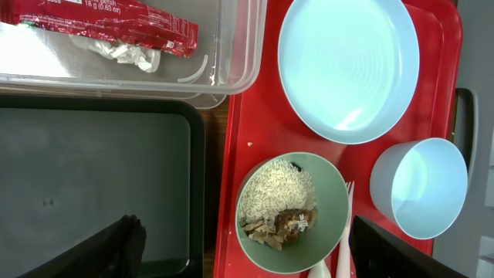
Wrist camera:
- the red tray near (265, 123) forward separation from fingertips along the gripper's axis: 0.179 metres
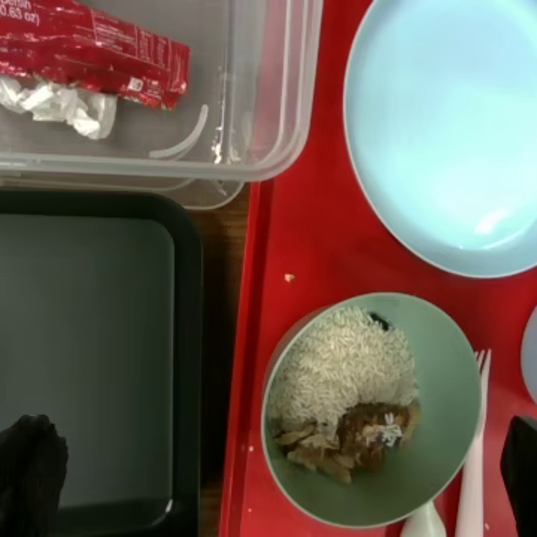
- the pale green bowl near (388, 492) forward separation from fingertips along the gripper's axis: 0.109 metres
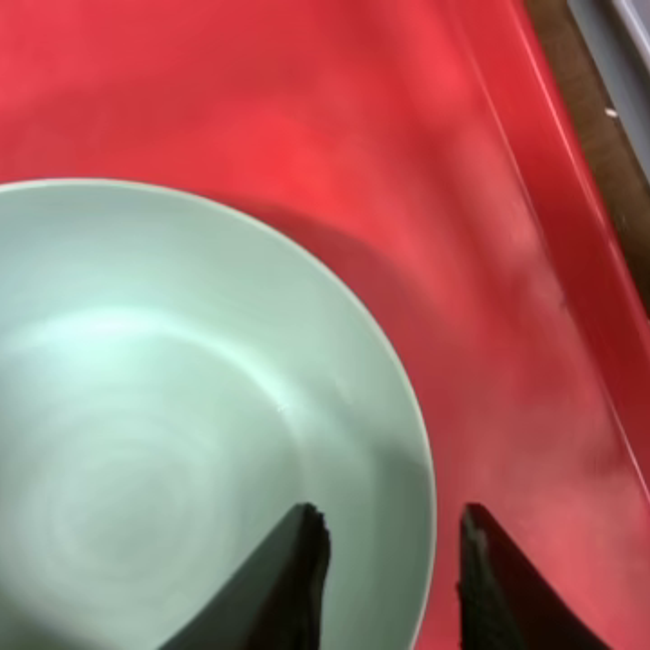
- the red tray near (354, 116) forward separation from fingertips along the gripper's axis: 0.110 metres
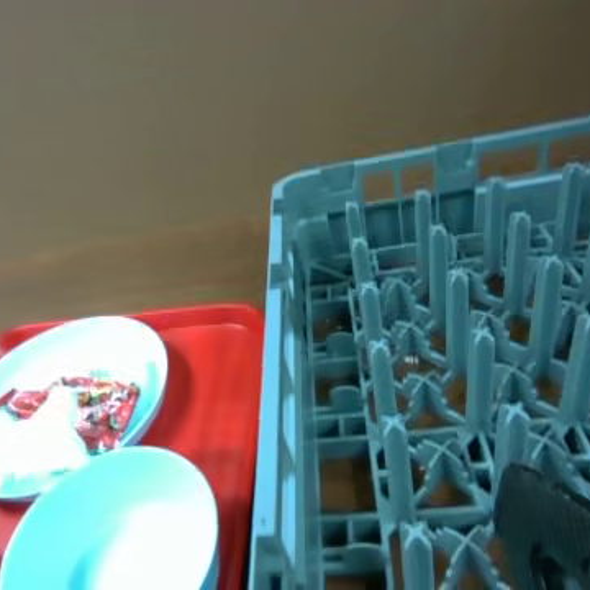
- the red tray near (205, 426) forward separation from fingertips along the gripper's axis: 0.240 metres
